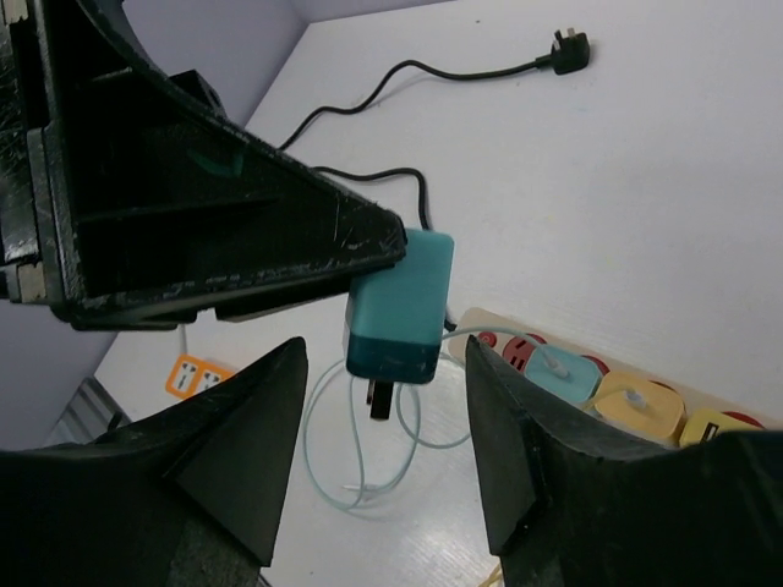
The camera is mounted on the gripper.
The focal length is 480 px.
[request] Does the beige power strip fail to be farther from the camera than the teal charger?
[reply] No.
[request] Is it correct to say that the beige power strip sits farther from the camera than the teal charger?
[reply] Yes.
